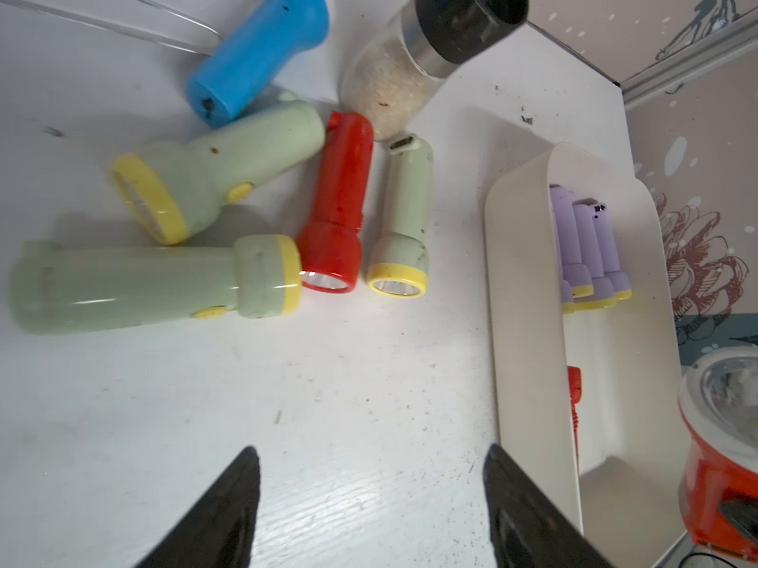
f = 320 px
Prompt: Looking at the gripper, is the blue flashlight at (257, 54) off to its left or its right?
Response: left

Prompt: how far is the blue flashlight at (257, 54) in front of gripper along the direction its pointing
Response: 6.5 inches

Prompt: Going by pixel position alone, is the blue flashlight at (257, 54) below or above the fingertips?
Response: above

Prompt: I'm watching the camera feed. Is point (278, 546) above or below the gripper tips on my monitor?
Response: below

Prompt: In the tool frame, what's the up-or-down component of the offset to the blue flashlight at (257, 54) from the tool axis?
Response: up: 4.5 inches

